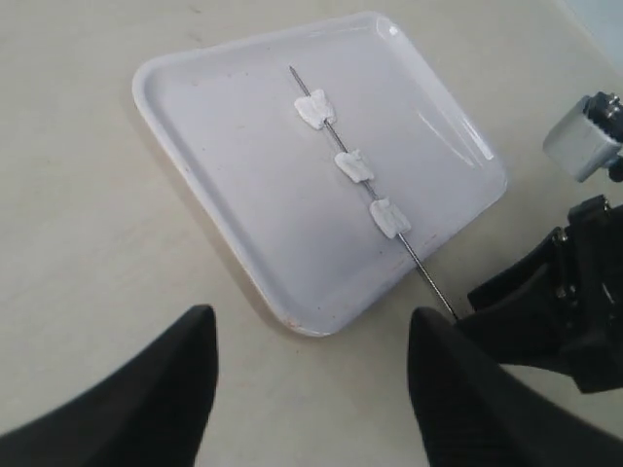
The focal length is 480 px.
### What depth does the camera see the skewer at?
32.2 cm

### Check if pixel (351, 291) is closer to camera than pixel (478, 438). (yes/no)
no

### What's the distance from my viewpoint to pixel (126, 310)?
23.0 cm

